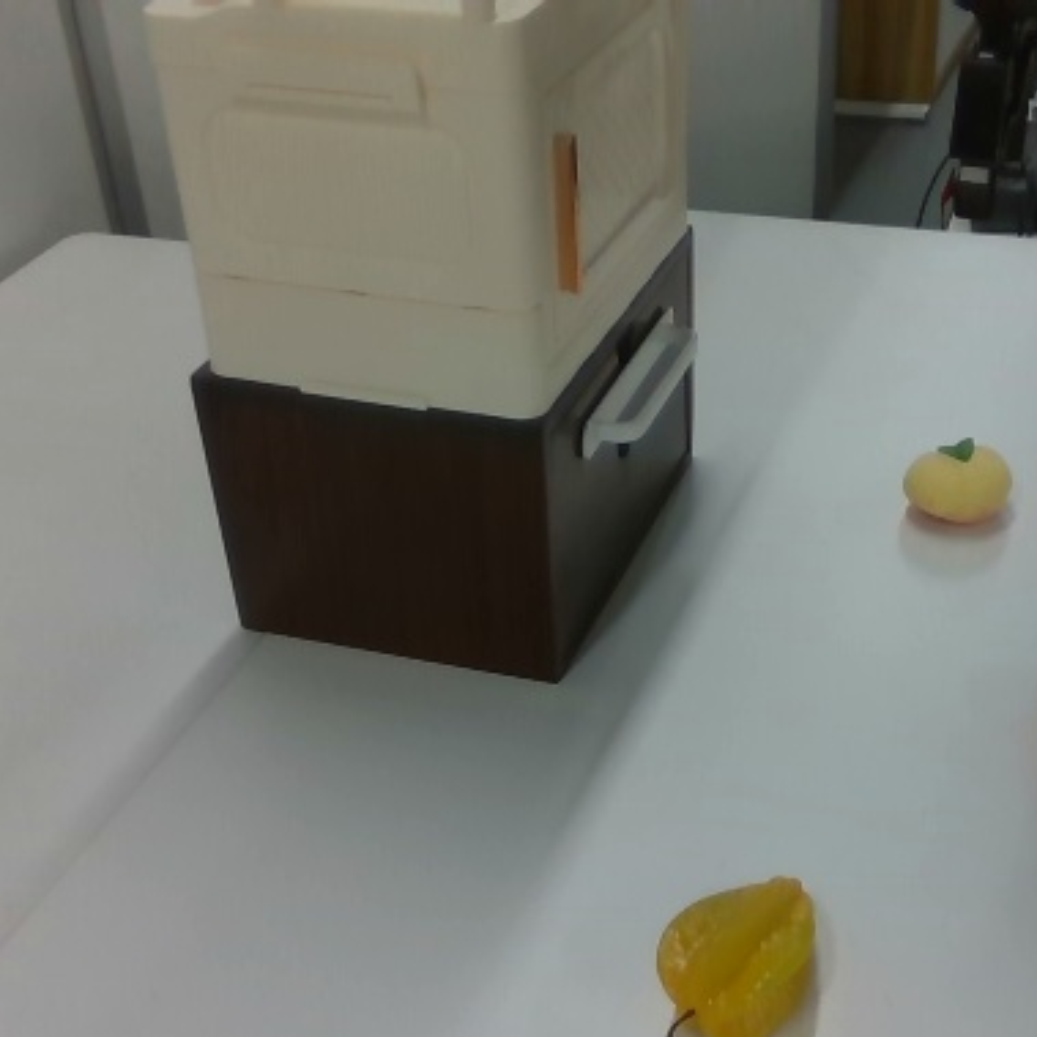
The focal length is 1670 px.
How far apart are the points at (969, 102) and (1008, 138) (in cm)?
13.1
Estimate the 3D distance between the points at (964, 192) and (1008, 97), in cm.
6.0
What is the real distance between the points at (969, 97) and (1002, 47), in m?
0.04
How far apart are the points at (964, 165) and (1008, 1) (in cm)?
9.3
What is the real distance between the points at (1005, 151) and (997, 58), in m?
0.14
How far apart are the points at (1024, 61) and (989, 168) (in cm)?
6.3
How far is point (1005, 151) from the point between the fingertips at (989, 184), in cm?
4.4
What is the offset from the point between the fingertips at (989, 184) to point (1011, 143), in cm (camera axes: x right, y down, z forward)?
1.9, -3.3, 2.3
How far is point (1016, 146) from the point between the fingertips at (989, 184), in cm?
4.5
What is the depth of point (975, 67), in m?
0.95
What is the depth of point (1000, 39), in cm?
96.1
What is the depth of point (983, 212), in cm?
101.3
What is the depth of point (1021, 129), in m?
1.07
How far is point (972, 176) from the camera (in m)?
1.00
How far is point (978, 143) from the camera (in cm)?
97.2
